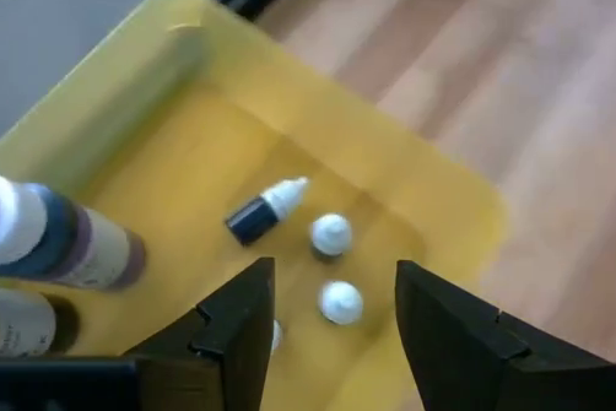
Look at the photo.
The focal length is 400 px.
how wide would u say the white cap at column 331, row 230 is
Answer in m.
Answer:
0.018 meters.
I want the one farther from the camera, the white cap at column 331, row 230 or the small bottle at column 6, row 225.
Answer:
The white cap.
